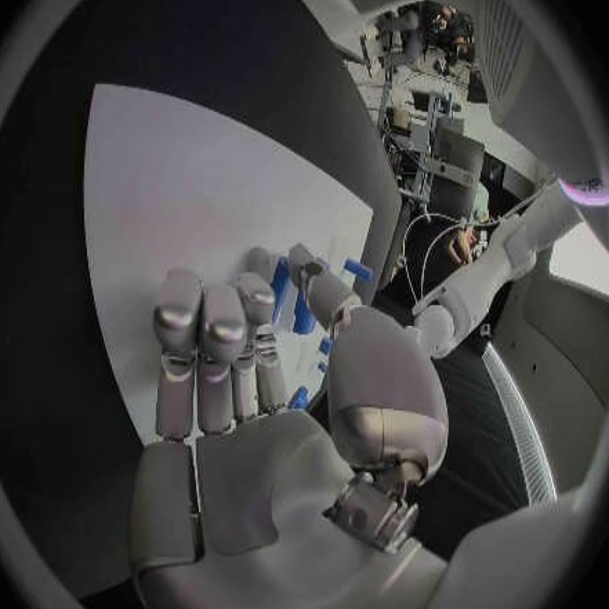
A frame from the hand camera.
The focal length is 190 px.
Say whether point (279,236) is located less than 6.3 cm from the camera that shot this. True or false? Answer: false
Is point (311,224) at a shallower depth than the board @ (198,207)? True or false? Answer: false
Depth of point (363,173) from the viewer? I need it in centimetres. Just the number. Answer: 25.2
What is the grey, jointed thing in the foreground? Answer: A robot hand
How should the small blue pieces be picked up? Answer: Gently pinch between fingertips
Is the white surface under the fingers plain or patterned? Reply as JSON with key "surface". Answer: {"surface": "plain"}
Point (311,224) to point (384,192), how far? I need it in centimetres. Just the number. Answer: 30.2
